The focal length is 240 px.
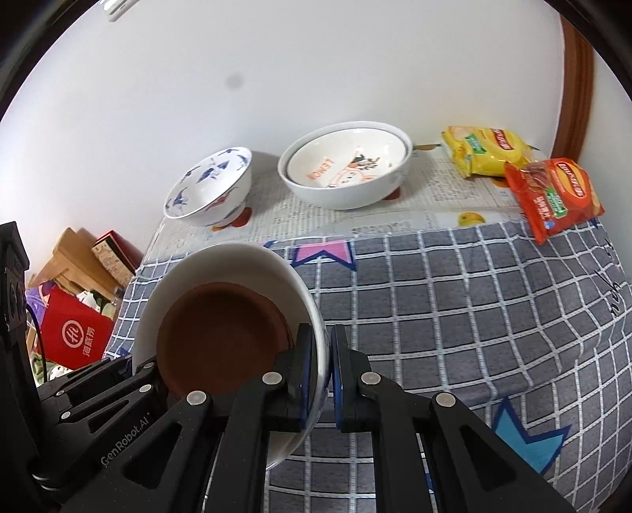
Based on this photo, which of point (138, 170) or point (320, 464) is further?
point (138, 170)

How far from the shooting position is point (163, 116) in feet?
1.088

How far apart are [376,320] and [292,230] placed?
0.178 metres

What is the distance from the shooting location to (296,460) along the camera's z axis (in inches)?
7.03

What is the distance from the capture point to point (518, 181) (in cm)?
23.3

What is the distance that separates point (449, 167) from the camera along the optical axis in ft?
1.114

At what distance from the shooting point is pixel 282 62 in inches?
11.14

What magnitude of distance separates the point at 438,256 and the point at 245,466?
0.269m

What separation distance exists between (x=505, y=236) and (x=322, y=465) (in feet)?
1.077

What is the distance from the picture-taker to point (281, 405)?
2.68 inches

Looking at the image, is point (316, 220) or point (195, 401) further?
point (316, 220)

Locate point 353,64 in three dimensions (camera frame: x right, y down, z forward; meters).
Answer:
(0.052, -0.329, 0.285)

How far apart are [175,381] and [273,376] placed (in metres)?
0.063

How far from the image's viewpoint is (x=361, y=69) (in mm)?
292

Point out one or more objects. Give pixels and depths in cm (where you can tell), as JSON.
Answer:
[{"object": "red bag", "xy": [74, 339]}, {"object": "brown dish", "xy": [221, 339], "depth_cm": 11.6}]

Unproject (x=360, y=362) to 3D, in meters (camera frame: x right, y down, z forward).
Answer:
(0.015, 0.036, 0.088)

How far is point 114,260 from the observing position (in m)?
0.595

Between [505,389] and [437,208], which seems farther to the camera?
[437,208]
